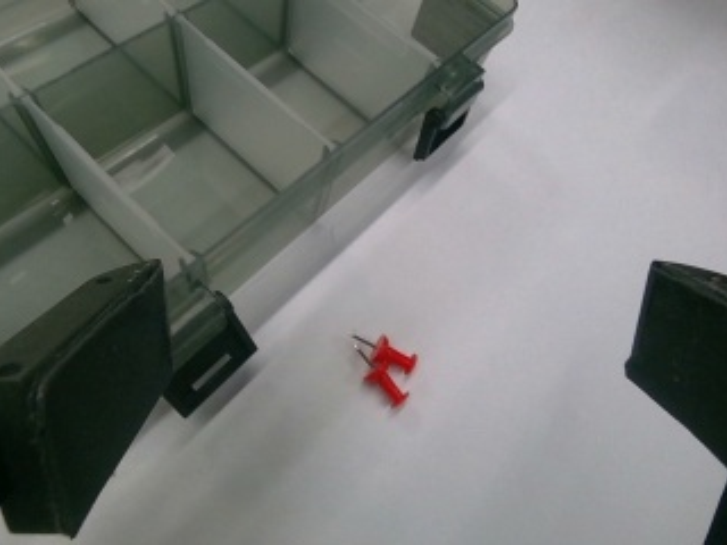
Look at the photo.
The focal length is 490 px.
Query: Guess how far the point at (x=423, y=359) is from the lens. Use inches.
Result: About 6.3 inches.
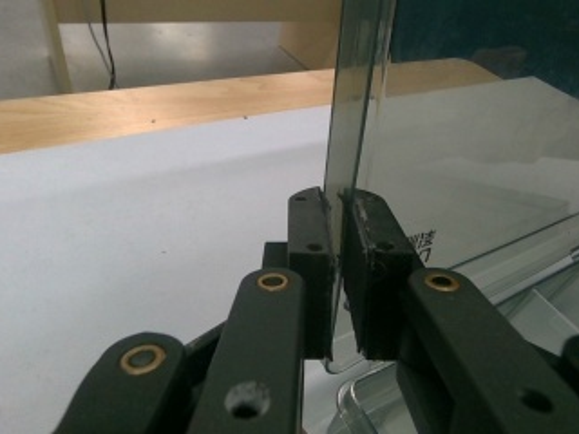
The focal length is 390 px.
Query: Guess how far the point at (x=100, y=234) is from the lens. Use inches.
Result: About 7.8 inches.
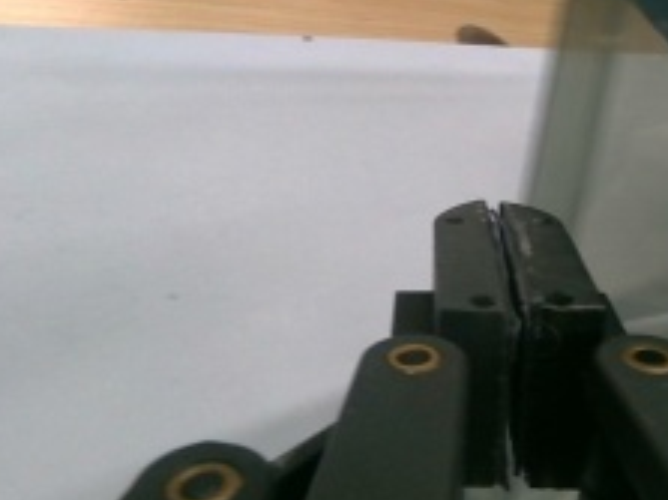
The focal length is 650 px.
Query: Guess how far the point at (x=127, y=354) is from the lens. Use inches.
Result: About 6.7 inches.
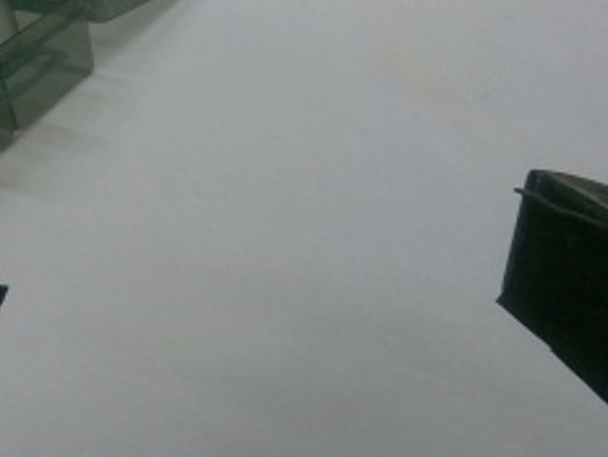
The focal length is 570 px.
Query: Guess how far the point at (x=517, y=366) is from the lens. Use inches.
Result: About 6.7 inches.
